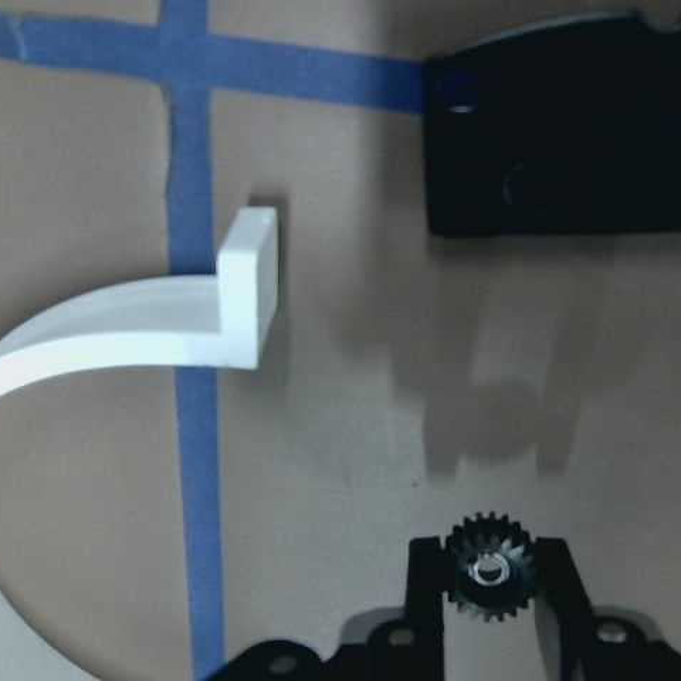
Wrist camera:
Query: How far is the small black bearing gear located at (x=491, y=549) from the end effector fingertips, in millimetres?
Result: Straight-line range from the fingertips to the small black bearing gear located at (x=491, y=549): 21 millimetres.
